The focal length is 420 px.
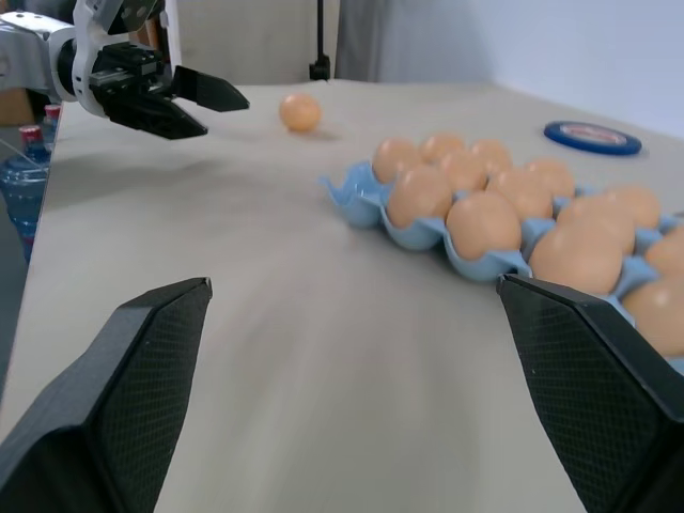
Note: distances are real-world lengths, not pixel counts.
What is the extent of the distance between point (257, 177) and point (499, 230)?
0.695ft

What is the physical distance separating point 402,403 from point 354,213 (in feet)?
0.460

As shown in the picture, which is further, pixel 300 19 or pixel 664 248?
pixel 300 19

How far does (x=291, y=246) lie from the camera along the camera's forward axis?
0.272 meters

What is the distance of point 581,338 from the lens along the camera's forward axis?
0.071 m

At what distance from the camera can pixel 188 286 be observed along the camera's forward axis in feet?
0.303

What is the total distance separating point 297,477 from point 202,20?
3.508 ft

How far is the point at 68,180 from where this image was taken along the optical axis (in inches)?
12.99

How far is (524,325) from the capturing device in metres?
0.092

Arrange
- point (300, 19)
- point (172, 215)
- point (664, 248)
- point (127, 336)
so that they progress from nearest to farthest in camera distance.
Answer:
point (127, 336)
point (664, 248)
point (172, 215)
point (300, 19)

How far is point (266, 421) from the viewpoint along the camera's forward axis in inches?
6.40

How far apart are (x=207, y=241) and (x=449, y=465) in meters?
0.190

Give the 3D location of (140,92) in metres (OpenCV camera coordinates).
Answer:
(-0.149, -0.125, 0.320)

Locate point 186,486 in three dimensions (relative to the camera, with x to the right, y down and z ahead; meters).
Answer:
(-0.049, 0.076, 0.138)

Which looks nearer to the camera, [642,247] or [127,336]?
[127,336]

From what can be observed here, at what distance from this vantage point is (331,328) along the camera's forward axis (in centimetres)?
21.0

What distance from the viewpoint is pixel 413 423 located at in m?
0.167

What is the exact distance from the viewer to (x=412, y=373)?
0.189m

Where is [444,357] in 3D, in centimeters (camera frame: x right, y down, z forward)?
(5.1, 4.8, 20.0)

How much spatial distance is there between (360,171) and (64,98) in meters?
0.247

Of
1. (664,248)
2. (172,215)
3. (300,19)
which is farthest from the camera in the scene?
(300,19)

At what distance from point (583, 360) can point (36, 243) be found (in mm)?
292

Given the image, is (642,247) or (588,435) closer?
(588,435)
